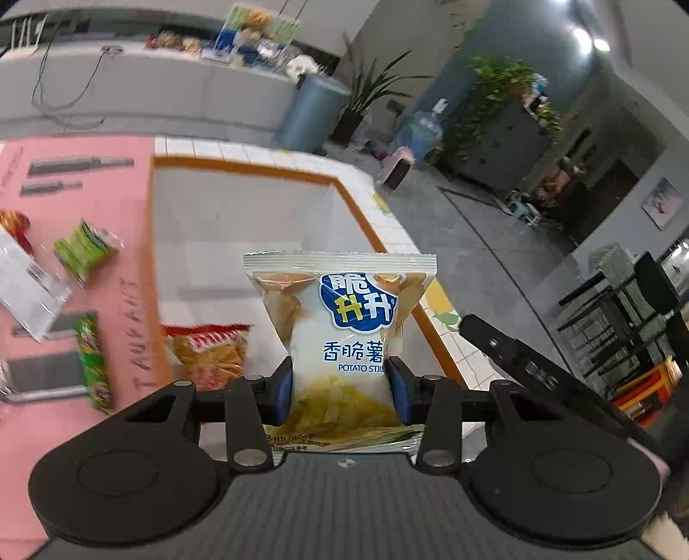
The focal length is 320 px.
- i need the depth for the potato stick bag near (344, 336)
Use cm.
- around 13 cm
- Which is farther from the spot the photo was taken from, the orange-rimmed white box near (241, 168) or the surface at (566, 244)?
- the surface at (566, 244)
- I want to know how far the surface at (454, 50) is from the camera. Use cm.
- around 168 cm
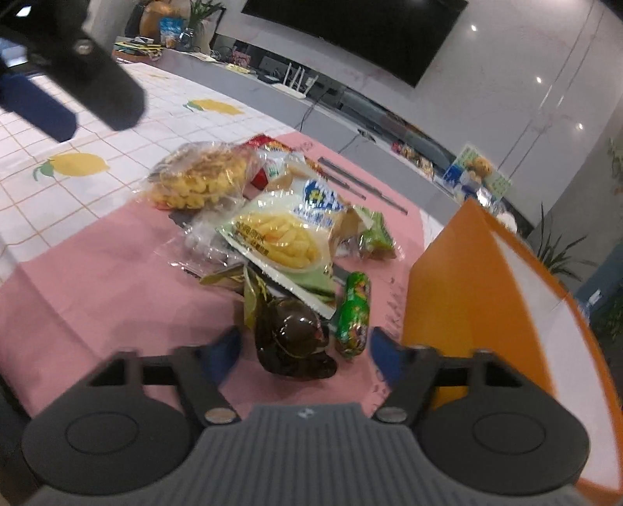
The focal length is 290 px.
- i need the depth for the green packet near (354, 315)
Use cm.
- around 20 cm
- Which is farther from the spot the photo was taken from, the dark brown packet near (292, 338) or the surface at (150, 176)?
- the surface at (150, 176)
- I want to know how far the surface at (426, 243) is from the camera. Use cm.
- around 41 cm
